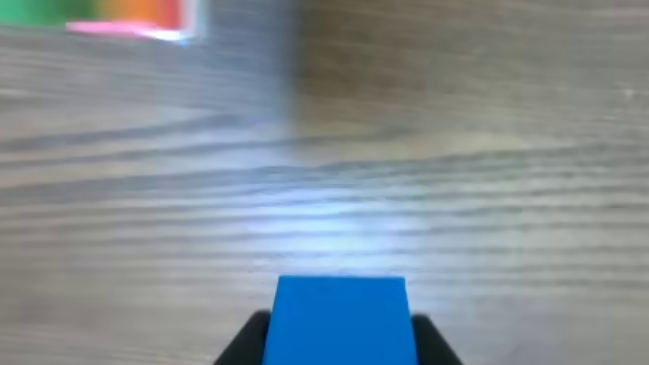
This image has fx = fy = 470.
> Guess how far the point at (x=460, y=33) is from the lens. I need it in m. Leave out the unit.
0.183
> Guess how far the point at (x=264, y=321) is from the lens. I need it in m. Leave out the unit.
0.086
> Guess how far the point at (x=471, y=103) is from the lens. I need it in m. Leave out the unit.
0.191
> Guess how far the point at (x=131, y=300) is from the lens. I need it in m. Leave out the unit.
0.234
